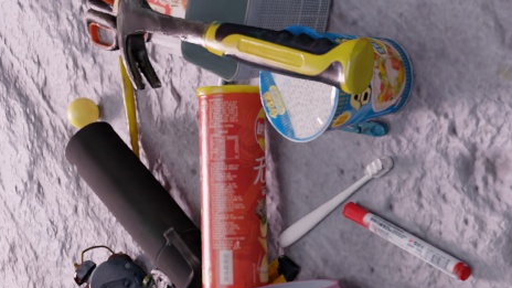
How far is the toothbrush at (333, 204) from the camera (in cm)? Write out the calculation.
Opposite edges: (279, 244), (391, 157)
Real size parallel to the image plane: about 13.7 cm
Size in the image = sqrt((391 - 279)^2 + (244 - 157)^2) = 142 px
Focal length: about 1010 px
Distance = focal length * real size / size in the image = 1010 * 13.7 / 142 = 97.4 cm
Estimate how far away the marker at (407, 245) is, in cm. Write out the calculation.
Opposite edges: (343, 206), (469, 275)
Real size parallel to the image plane: about 12.9 cm
Size in the image = sqrt((469 - 343)^2 + (275 - 206)^2) = 144 px
Distance = focal length * real size / size in the image = 1010 * 12.9 / 144 = 90.5 cm
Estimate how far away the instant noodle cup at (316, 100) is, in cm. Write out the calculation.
Opposite edges: (259, 81), (412, 81)
Real size parallel to the image plane: about 13.3 cm
Size in the image = 412 - 259 = 153 px
Distance = focal length * real size / size in the image = 1010 * 13.3 / 153 = 87.8 cm
